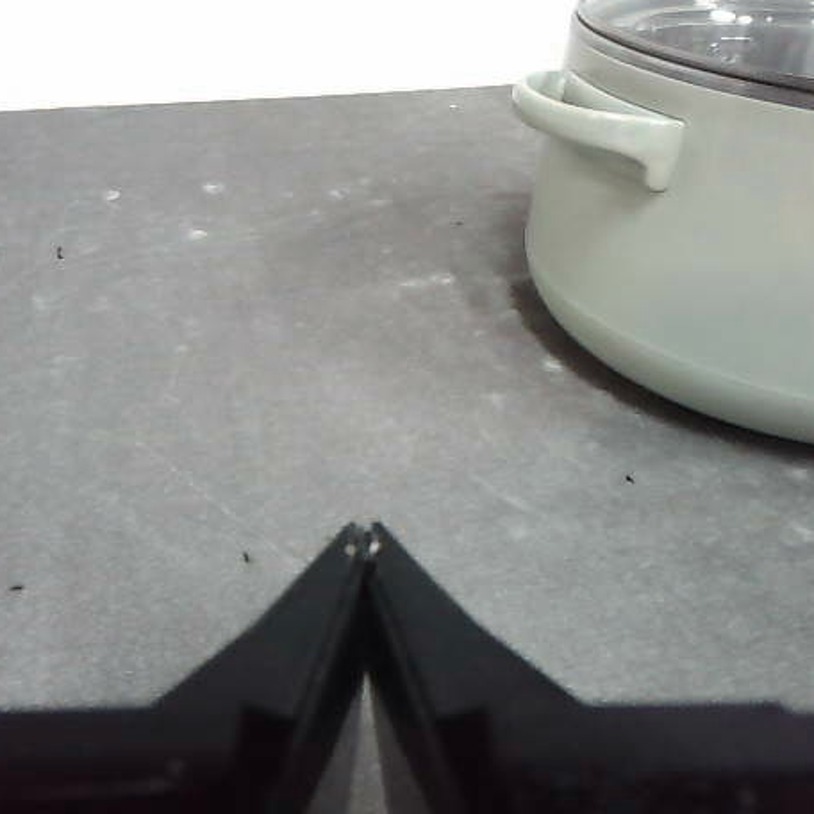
The Euclidean distance from the gripper fingertips to the pot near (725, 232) is 206 millimeters.
